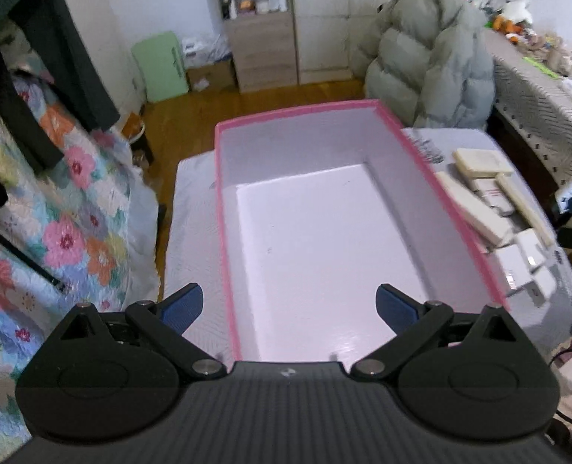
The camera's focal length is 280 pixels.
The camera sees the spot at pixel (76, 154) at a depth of 75.5 cm.
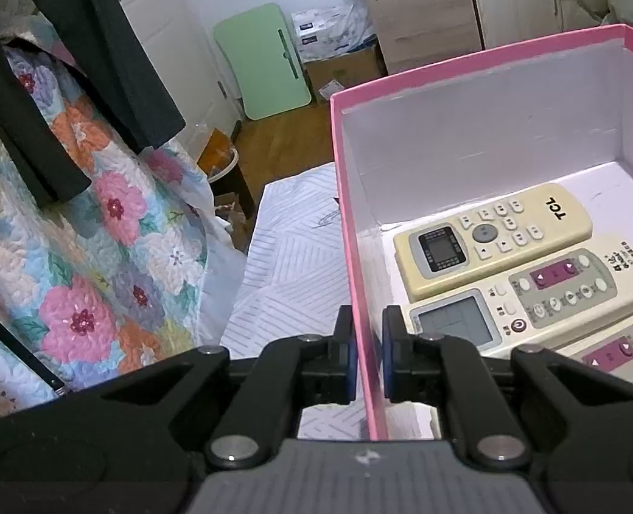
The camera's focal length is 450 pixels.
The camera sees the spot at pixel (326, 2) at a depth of 197.3 cm.
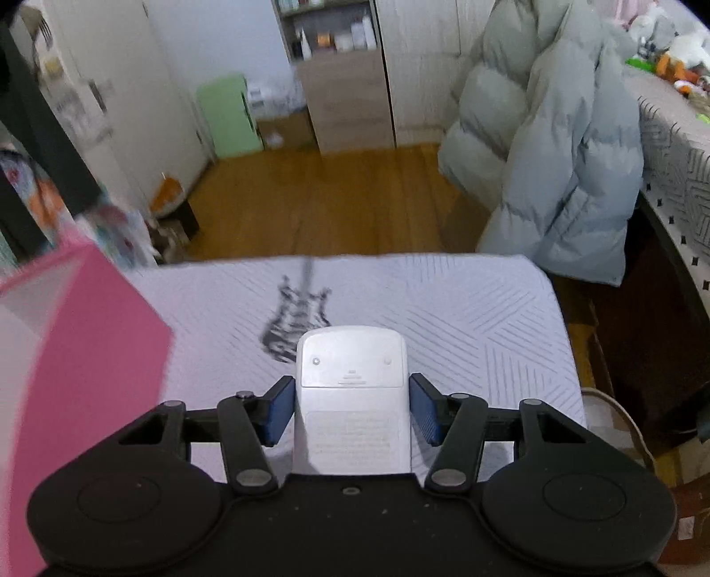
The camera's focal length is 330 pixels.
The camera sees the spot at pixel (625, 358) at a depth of 64.3 cm.
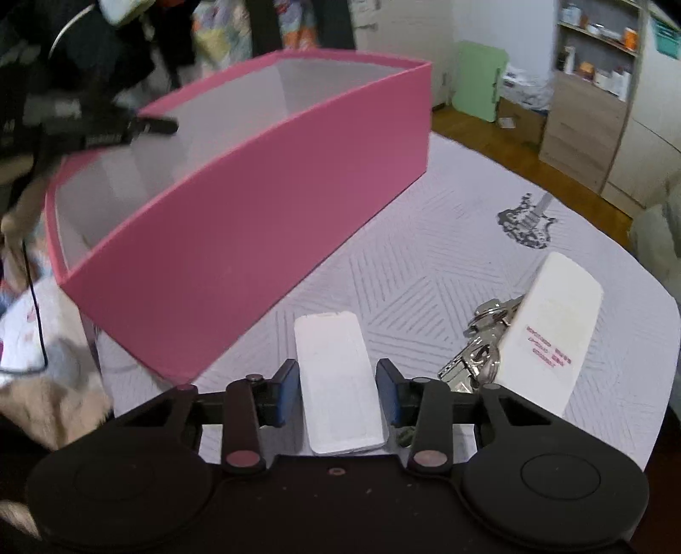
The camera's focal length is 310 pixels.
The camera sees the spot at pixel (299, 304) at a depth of 20.8 cm.
